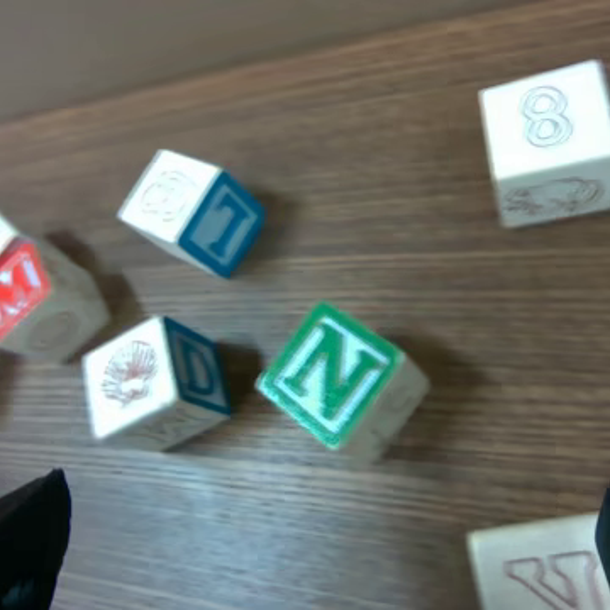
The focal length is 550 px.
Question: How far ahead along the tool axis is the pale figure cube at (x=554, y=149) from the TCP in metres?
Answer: ~0.069 m

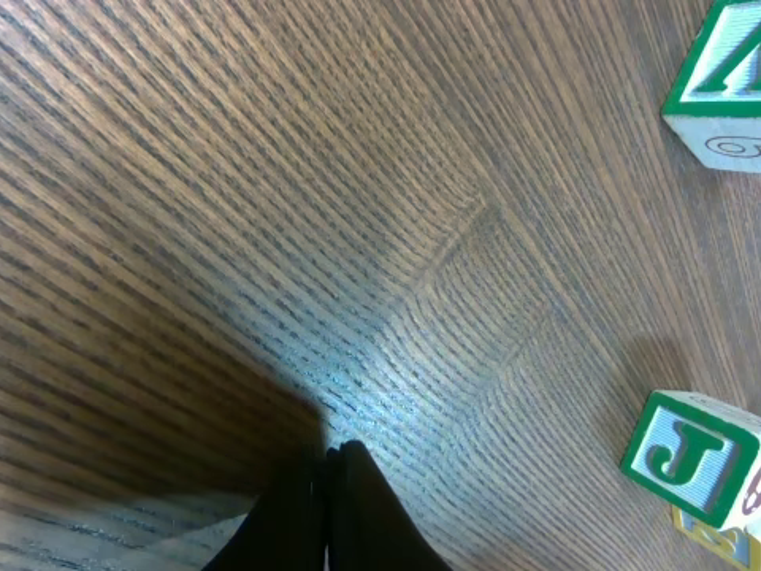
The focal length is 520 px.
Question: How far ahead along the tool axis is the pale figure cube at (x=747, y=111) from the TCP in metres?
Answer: ~0.042 m

